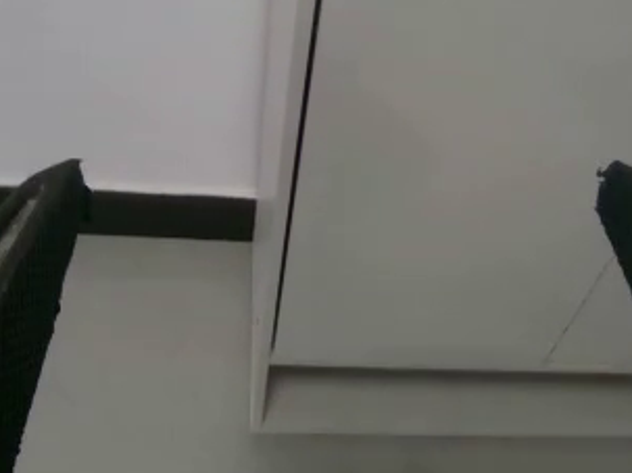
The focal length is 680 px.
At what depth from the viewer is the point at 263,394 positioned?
25.15 inches

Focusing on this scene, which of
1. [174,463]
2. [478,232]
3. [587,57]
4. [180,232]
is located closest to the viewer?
[587,57]

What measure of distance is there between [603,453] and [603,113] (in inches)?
17.62

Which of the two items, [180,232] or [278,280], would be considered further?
[180,232]

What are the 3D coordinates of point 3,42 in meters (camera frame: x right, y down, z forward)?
(-0.311, -0.192, 0.650)

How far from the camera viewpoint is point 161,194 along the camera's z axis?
2.590 feet

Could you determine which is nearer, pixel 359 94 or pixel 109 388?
pixel 359 94

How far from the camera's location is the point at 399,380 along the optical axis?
0.716 m

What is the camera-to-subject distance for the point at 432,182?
455mm

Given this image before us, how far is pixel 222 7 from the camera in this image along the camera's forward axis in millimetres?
644

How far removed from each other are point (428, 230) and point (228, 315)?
13.65 inches

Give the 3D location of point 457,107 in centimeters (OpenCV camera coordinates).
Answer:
(8.5, -7.9, 41.3)

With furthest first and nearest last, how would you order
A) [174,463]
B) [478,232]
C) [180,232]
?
[180,232], [174,463], [478,232]

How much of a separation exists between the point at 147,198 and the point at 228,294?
0.484 ft

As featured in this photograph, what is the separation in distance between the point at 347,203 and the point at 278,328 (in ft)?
0.470

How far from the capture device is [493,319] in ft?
1.876

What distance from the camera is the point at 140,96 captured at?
706mm

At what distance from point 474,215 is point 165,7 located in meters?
0.365

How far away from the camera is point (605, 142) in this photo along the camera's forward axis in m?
0.444

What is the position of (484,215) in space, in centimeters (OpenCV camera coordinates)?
(11.7, -1.5, 48.2)

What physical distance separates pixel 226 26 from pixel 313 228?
0.287 meters

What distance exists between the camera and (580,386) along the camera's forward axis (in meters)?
0.737

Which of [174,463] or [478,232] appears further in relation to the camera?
[174,463]
